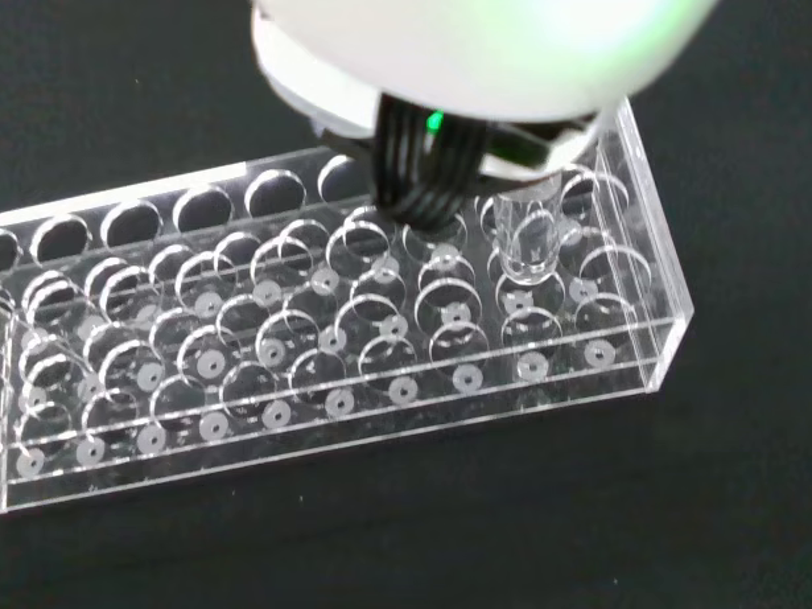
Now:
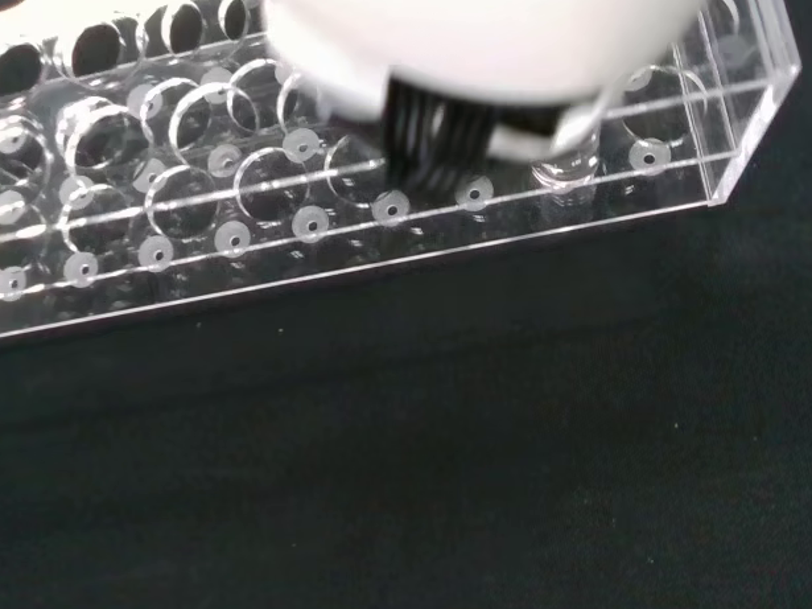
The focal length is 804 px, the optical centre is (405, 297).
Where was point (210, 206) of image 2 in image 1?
[256, 389]
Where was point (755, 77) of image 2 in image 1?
[667, 314]
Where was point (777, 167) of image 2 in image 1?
[698, 364]
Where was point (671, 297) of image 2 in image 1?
[622, 466]
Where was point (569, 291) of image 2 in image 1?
[544, 460]
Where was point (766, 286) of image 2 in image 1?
[694, 458]
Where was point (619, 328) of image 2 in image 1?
[584, 490]
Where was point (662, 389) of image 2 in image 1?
[618, 540]
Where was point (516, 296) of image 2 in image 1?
[503, 463]
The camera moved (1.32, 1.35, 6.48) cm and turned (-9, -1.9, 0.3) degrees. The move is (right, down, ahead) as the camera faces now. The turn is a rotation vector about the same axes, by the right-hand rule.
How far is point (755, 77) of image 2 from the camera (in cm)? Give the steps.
Same point in image 1: (667, 314)
Lens distortion: small
Without the rotation = (667, 314) rotated by (9, 1.9, -0.3) degrees = (699, 185)
Disparity in y = 185 - 77 = 108 px
Pixels from centre = 185 - 297 = -112 px
Depth = (focal length × move down - pixels from centre × move ahead) / disparity = (804 × 1.35 - (-112) × 6.48) / 108 = (1085.4 - (-725.76)) / 108 = 1811.16 / 108 = 16.8 cm
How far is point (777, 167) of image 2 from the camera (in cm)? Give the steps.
Same point in image 1: (698, 364)
Lens distortion: small
Without the rotation = (698, 364) rotated by (9, 1.9, -0.3) degrees = (728, 236)
Disparity in y = 236 - 167 = 69 px
Pixels from centre = 236 - 297 = -61 px
Depth = (focal length × move down - pixels from centre × move ahead) / disparity = (804 × 1.35 - (-61) × 6.48) / 69 = (1085.4 - (-395.28)) / 69 = 1480.68 / 69 = 21.5 cm
